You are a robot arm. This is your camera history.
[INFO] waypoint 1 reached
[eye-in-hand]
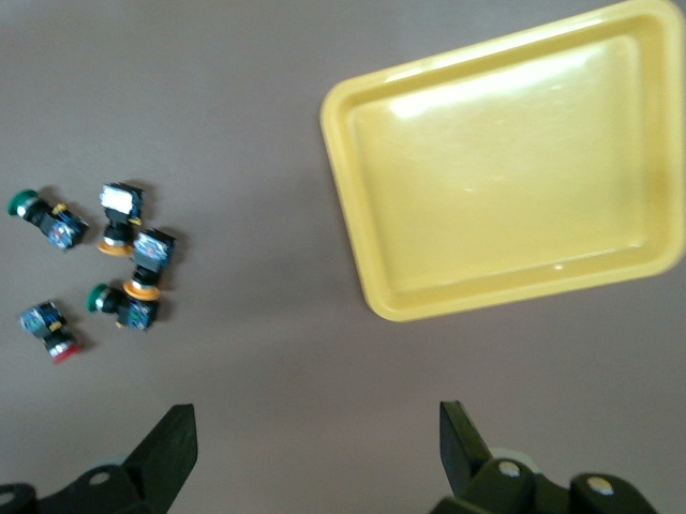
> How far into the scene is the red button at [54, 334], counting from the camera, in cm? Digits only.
53.6
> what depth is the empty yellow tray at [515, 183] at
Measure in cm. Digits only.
44.1
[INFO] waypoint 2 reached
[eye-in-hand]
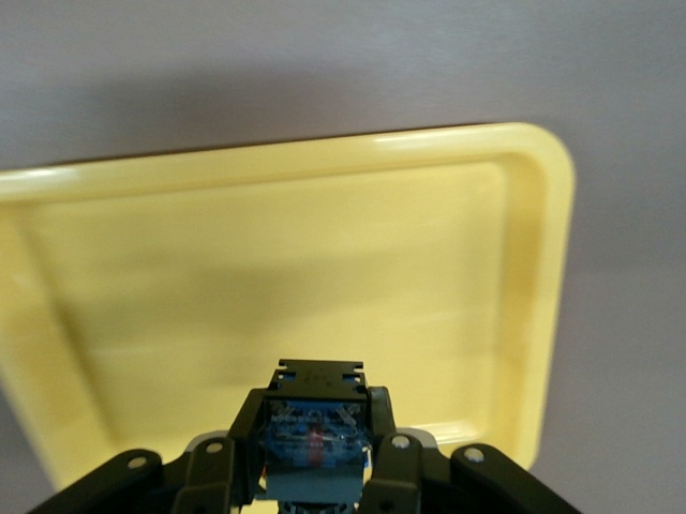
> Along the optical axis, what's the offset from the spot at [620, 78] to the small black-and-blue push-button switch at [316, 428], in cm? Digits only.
-9.0
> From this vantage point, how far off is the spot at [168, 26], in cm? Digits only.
20.2
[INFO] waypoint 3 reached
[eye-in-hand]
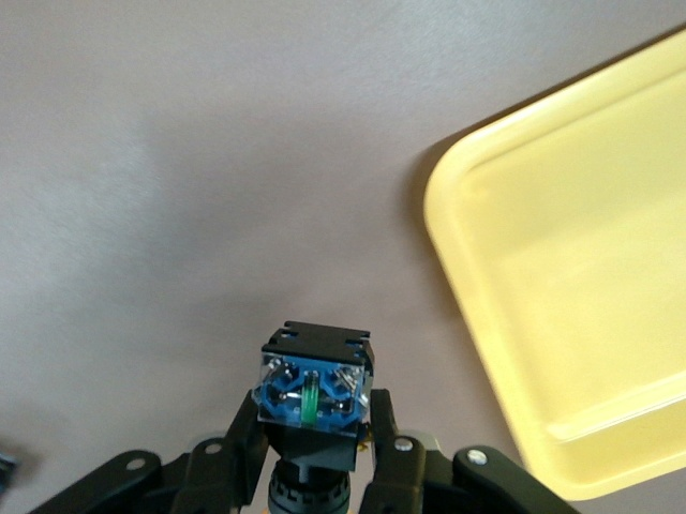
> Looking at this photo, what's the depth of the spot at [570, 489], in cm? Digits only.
27.7
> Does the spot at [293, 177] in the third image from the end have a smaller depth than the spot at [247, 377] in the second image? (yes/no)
no
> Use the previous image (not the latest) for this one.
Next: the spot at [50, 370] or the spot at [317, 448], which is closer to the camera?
spot at [317, 448]
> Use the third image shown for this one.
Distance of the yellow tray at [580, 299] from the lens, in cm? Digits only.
25.9
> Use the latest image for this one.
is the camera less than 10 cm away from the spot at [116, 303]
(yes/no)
no
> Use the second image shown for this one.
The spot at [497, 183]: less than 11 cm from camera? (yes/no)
no
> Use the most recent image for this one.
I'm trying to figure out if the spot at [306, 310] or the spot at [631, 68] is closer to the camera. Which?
spot at [631, 68]
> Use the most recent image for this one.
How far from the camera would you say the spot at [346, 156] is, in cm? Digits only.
22.2
